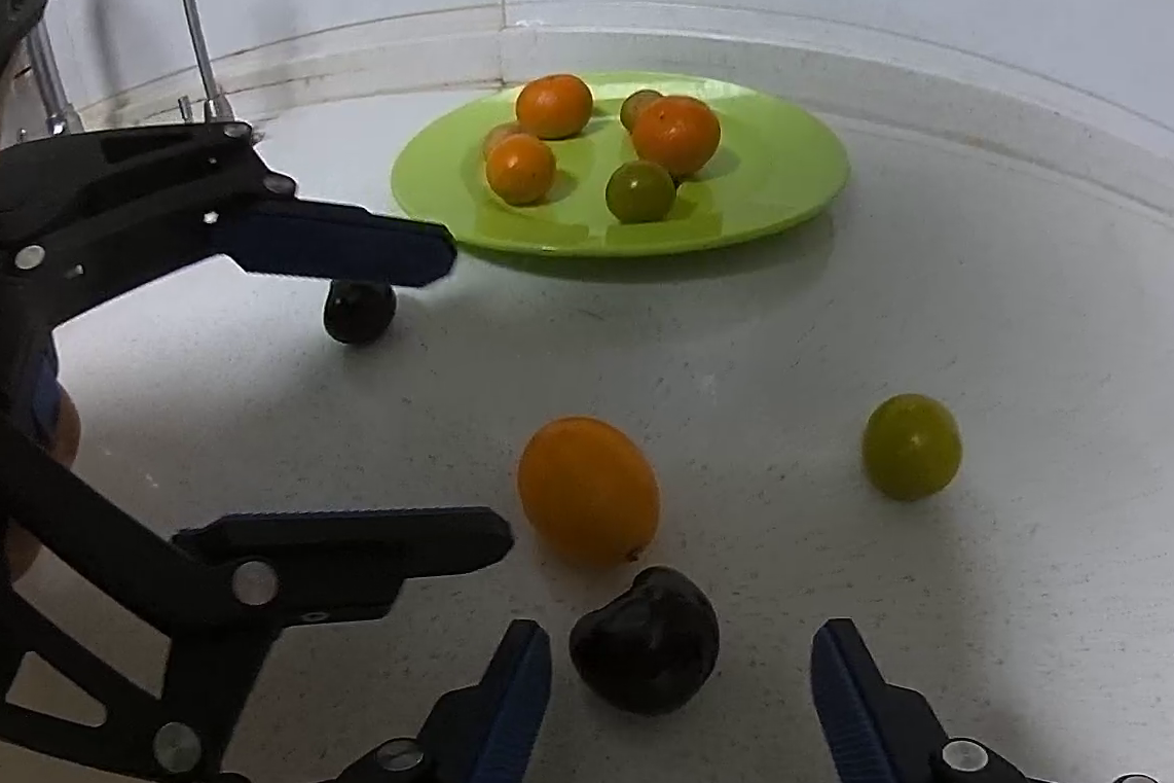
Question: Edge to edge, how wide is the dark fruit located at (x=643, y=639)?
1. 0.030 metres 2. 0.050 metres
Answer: 1

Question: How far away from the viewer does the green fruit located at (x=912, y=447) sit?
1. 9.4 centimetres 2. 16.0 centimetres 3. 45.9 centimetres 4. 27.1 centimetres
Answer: 2

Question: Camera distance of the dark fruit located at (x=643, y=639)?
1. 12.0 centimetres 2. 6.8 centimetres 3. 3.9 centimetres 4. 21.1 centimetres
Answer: 1

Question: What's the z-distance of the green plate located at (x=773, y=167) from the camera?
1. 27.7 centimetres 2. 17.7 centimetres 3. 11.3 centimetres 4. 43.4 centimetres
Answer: 1

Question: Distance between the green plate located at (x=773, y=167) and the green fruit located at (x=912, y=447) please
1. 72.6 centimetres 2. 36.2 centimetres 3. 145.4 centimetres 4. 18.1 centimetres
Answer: 4

